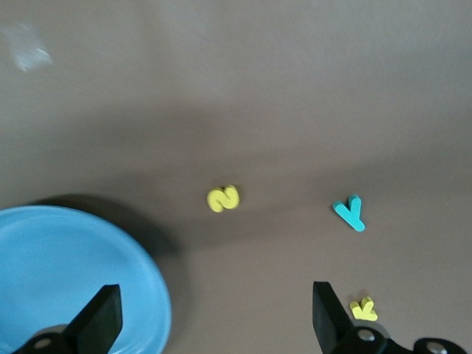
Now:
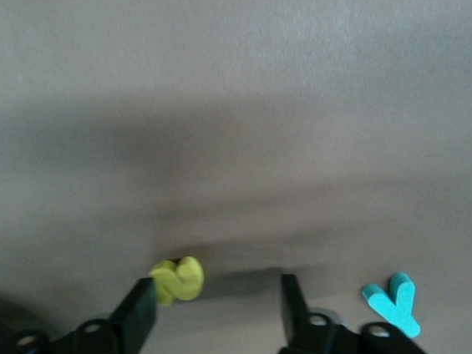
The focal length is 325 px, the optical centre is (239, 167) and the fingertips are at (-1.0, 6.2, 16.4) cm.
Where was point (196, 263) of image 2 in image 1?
[235, 189]
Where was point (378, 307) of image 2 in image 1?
[340, 212]
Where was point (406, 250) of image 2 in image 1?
[356, 180]
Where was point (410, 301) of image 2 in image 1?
[358, 209]
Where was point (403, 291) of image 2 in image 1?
[354, 203]
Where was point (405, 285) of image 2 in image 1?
[355, 200]
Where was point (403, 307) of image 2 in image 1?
[354, 213]
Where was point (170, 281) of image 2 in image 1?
[221, 198]
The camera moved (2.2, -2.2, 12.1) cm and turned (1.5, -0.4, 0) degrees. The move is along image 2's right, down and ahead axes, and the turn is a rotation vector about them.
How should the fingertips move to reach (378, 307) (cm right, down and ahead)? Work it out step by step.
In image 1: (340, 212)
Lens distortion: small
Corrected for the turn = (340, 212) rotated by (-1.5, 0.4, 0) degrees = (343, 221)
Disparity in y = 221 - 307 = -86 px
Pixels from centre = 221 - 167 = 54 px
Depth = (focal length × move down - pixels from centre × move ahead) / disparity = (325 × (-2.2) - 54 × 12.1) / (-86) = (-715 - 653.4) / (-86) = -1368.4 / (-86) = 15.9 cm
Right of the camera ≈ 6.9 cm
Down from the camera ≈ 7.0 cm
Offset = (right, down, depth) - fingertips = (6.9, 7.0, 15.9) - (-1.0, 6.2, 16.4) = (7.9, 0.8, -0.5) cm
Between the fingers? no
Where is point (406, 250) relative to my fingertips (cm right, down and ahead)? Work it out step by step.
In image 1: (356, 180)
Lens distortion: small
Corrected for the turn = (356, 180) rotated by (-1.5, 0.4, 0) degrees = (359, 189)
Disparity in y = 189 - 250 = -61 px
Pixels from centre = 189 - 167 = 22 px
Depth = (focal length × move down - pixels from centre × move ahead) / disparity = (325 × (-2.2) - 22 × 12.1) / (-61) = (-715 - 266.2) / (-61) = -981.2 / (-61) = 16.1 cm
Right of the camera = (x - centre x) × depth / focal length = (406 - 239) × 16.1 / 325 = 8.3 cm
Down from the camera = (y - centre y) × depth / focal length = (250 - 167) × 16.1 / 325 = 4.1 cm
Offset = (right, down, depth) - fingertips = (8.3, 4.1, 16.1) - (-1.0, 6.2, 16.4) = (9.3, -2.1, -0.3) cm
Between the fingers? no
